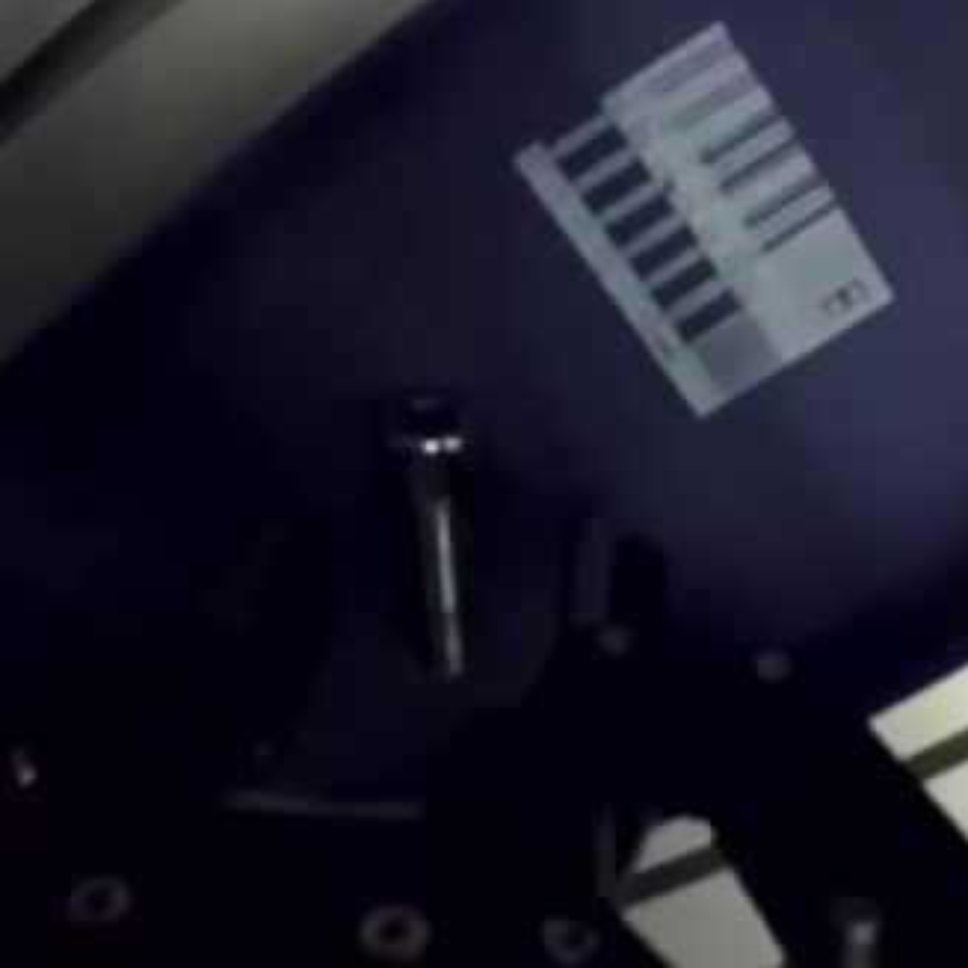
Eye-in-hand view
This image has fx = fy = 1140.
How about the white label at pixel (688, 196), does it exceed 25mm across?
Yep
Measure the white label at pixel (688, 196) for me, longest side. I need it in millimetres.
50mm
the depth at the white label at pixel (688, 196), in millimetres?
163mm
